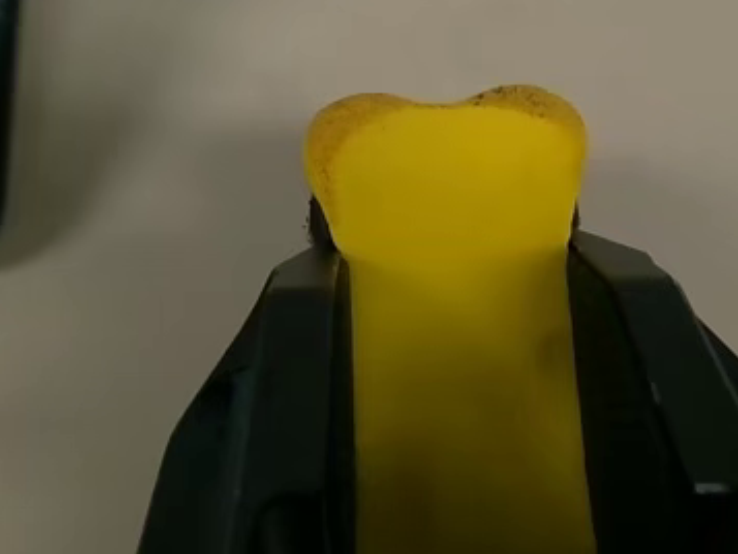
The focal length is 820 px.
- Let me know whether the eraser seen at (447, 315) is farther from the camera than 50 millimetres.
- yes
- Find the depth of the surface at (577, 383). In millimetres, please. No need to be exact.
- 88 millimetres
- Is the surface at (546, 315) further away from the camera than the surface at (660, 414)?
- yes
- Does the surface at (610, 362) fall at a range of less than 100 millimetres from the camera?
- yes
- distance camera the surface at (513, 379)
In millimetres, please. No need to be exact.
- 88 millimetres
